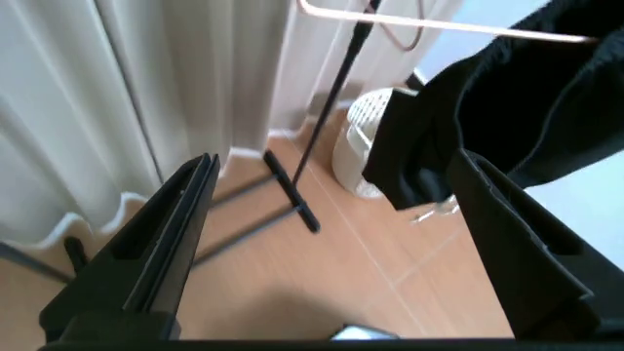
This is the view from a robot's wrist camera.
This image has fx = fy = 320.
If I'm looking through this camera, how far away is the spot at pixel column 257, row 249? 121.2 centimetres.
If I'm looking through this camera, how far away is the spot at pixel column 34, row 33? 52.8 centimetres.
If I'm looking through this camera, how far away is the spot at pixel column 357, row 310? 116.5 centimetres.
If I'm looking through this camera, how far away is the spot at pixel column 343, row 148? 128.0 centimetres.
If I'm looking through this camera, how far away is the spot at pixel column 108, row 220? 108.1 centimetres.
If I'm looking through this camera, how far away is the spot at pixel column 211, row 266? 114.4 centimetres.
